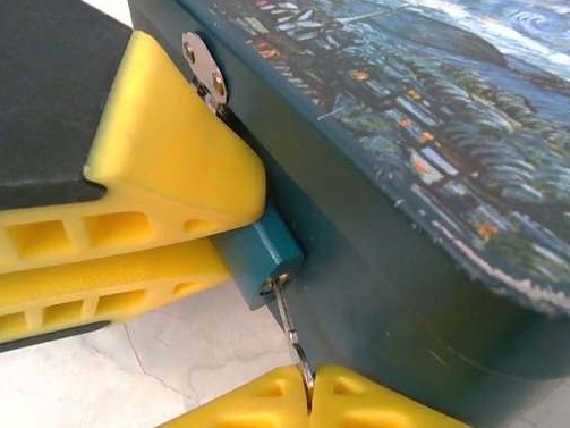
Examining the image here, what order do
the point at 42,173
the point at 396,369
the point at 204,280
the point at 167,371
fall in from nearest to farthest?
the point at 42,173, the point at 396,369, the point at 204,280, the point at 167,371

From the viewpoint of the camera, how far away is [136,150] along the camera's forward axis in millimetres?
70

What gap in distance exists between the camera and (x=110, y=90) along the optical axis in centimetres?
7.3

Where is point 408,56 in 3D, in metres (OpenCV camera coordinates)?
(0.024, -0.030, 0.085)

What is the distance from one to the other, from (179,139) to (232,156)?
15 mm

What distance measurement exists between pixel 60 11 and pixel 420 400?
95 mm

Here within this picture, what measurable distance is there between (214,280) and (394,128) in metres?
0.060

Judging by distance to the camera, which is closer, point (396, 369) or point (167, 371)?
point (396, 369)

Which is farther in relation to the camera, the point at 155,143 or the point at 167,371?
the point at 167,371

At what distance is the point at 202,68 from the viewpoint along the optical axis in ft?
0.346

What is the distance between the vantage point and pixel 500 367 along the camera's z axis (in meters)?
0.060

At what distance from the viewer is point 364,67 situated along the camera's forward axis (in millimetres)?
83

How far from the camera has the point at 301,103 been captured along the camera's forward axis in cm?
7.6

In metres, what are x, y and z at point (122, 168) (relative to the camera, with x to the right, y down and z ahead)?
(-0.024, -0.007, 0.067)

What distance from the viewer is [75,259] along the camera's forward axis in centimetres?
7.9

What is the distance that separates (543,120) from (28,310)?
0.329 ft

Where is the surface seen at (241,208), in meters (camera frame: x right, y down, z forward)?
(-0.008, -0.001, 0.089)

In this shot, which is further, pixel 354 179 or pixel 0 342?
pixel 0 342

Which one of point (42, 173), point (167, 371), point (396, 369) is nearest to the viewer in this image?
point (42, 173)

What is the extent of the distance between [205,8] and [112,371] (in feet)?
0.440

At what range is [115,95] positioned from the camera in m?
0.073

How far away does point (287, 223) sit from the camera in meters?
0.099
